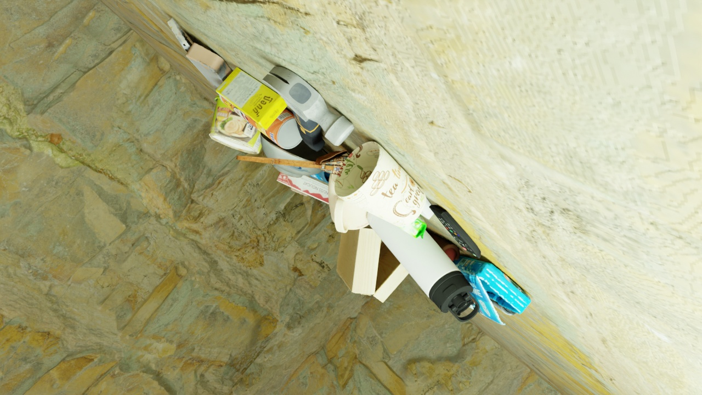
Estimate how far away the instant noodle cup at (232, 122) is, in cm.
114.2
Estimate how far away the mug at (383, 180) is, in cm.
65.6
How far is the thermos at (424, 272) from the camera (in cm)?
83.1
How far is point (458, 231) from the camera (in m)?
0.702
